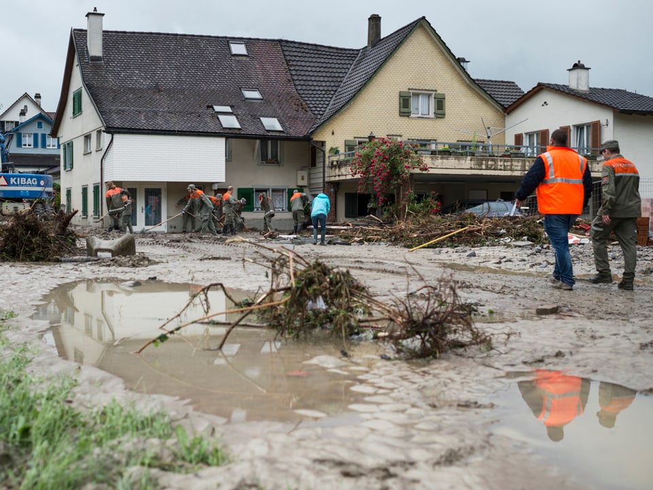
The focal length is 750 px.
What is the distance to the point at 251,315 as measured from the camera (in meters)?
7.41

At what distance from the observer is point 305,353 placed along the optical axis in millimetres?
5938

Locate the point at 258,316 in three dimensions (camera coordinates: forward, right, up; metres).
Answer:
(6.99, -0.63, -0.66)

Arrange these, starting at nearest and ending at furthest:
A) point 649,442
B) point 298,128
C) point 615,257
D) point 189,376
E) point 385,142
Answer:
point 649,442 < point 189,376 < point 615,257 < point 385,142 < point 298,128

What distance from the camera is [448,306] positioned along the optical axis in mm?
6016

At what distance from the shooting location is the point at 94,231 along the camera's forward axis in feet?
92.6

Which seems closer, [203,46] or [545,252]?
[545,252]

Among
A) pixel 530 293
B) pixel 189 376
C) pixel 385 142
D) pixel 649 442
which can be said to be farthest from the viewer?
pixel 385 142

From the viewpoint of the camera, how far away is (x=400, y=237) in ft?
69.5

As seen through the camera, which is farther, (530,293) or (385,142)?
(385,142)

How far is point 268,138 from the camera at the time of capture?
34.4 metres

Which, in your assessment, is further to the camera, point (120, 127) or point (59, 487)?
point (120, 127)

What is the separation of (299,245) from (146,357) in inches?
620

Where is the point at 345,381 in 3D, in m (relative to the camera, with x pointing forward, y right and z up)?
(4.99, 0.12, -0.91)

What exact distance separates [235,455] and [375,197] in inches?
1257

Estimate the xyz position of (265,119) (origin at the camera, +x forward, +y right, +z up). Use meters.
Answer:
(35.09, -2.84, 5.84)

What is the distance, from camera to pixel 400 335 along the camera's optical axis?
231 inches

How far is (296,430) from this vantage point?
3.89 m

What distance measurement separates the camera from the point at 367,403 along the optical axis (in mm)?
4449

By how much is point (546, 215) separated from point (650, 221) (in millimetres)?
9597

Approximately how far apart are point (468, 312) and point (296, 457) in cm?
295

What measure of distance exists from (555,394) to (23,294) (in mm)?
7073

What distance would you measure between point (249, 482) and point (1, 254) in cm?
1265
